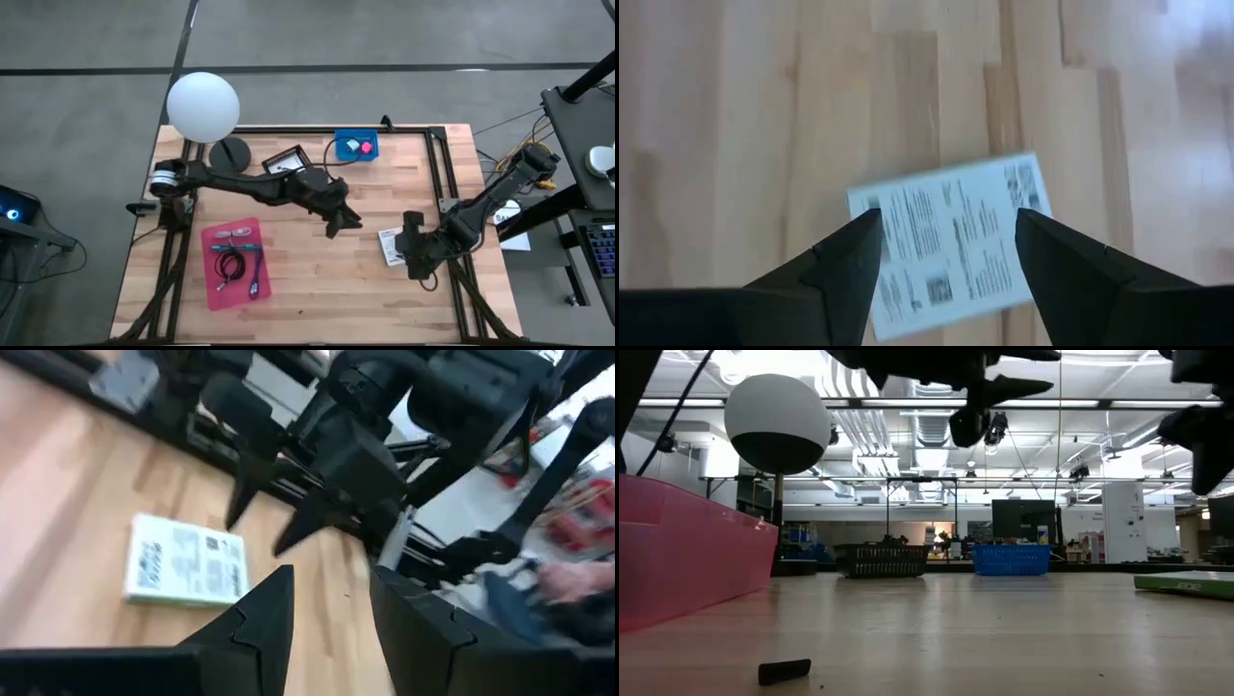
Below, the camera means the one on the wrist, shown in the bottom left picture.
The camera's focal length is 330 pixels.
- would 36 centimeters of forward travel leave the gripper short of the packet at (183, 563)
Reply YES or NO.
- NO
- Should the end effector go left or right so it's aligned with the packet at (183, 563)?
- It's left for the packet at (183, 563).
